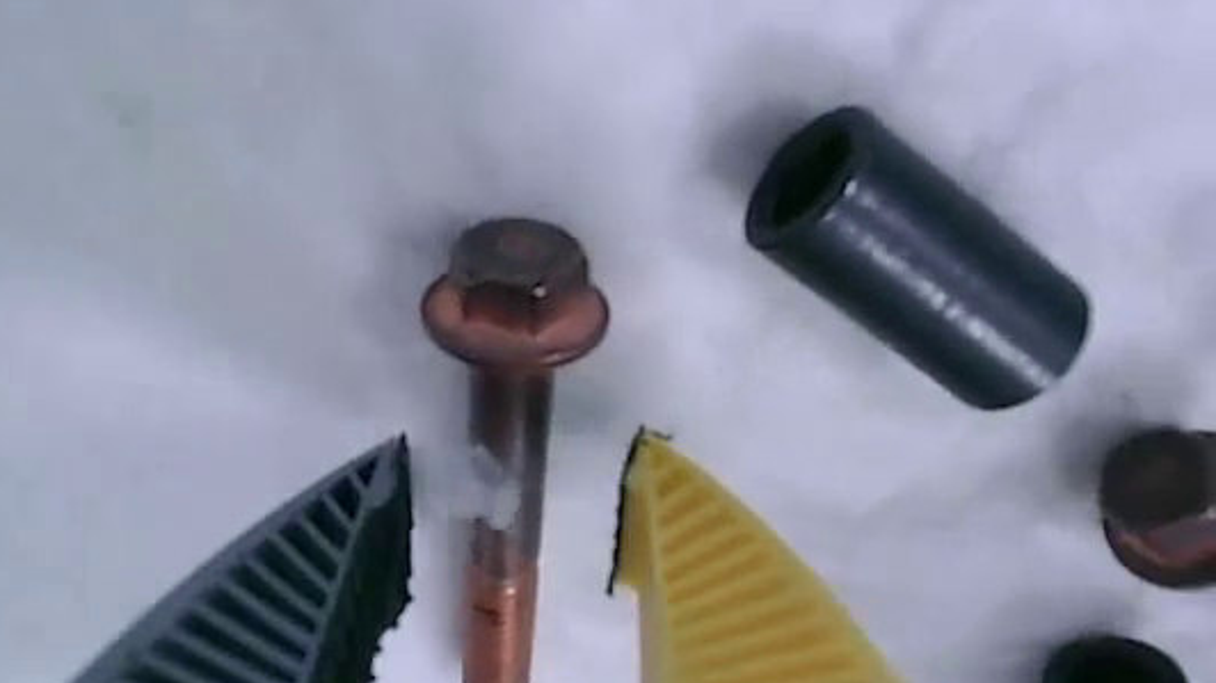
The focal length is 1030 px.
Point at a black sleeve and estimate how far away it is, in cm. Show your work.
Position in the image: (920, 259)
Edges: (776, 151), (1057, 378)
Apparent size = √((1057 - 776)² + (378 - 151)²) = 361 px
Real size ≈ 3.6 cm
Depth = focal length · real size / apparent size = 1030 · 3.6 / 361 = 10.3 cm
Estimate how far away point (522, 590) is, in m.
0.13
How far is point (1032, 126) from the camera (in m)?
0.10
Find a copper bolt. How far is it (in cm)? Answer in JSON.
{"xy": [510, 448], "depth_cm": 11.9}
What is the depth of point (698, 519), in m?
0.11
